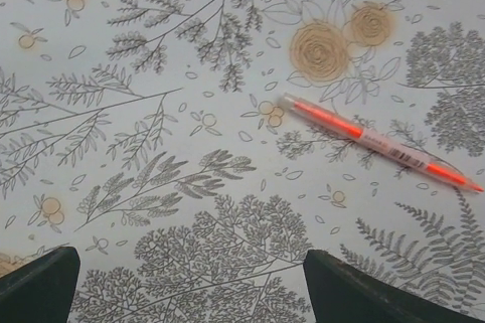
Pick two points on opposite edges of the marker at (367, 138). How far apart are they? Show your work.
True span: about 14.6 cm
Opposite edges: (281, 100), (483, 189)
Span in pixels = sqrt((483 - 281)^2 + (189 - 100)^2) = 221 px
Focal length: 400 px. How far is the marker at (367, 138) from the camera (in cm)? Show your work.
Distance from the camera = focal length * true span / span in pixels = 400 * 14.6 / 221 = 26.4 cm
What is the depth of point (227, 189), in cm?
24.1
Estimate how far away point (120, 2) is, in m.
0.238
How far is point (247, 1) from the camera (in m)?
0.247
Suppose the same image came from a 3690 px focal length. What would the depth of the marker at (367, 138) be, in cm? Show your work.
Distance from the camera = focal length * true span / span in pixels = 3690 * 14.6 / 221 = 243.8 cm
